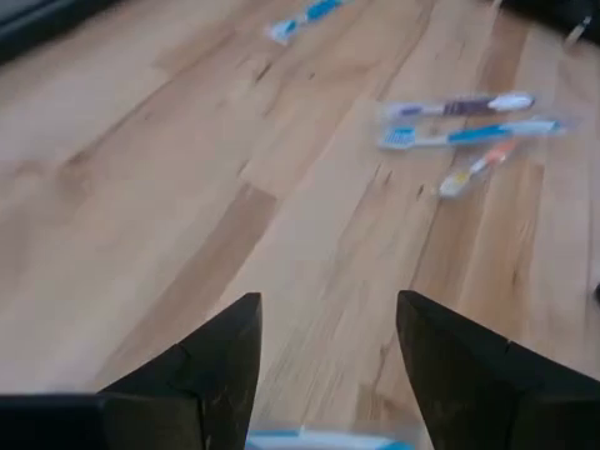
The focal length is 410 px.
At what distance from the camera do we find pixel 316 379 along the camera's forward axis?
215mm

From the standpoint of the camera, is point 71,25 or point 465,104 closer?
point 71,25

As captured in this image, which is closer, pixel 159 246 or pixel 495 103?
pixel 159 246

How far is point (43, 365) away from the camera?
0.189 m

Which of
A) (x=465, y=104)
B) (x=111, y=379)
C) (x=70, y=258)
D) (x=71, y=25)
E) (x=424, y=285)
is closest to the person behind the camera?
(x=111, y=379)

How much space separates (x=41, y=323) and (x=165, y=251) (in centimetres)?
7.1

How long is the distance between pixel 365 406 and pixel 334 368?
0.025m

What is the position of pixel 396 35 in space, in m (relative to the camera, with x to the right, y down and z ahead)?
(0.103, -0.201, 0.430)

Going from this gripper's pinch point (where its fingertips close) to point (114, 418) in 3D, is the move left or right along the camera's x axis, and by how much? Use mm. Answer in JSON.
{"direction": "left", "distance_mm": 26}

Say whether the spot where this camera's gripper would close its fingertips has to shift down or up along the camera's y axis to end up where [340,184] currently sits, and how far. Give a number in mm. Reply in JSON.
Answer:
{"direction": "up", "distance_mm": 50}

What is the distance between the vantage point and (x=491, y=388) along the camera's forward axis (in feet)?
0.213

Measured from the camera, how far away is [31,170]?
0.246 metres

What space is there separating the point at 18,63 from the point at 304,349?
0.287m

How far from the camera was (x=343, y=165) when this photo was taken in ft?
1.005

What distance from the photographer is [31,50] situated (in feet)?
0.988

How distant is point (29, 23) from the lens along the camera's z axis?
0.970 ft

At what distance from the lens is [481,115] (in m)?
0.380

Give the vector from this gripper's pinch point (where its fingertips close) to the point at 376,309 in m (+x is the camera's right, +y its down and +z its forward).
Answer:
(0.037, 0.031, 0.136)

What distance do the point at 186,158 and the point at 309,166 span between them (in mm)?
87

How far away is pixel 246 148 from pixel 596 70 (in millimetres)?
465

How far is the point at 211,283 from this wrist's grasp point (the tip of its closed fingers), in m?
0.137

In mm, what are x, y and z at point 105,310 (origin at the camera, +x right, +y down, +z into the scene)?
(-102, 45, 210)

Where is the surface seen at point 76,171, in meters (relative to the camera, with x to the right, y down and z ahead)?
(-0.140, -0.033, 0.252)

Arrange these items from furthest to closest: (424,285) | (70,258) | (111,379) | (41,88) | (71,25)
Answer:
(71,25)
(41,88)
(424,285)
(70,258)
(111,379)

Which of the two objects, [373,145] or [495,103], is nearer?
[373,145]

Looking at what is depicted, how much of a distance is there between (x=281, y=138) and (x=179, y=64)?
0.108 metres

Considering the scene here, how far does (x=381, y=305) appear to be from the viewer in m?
0.248
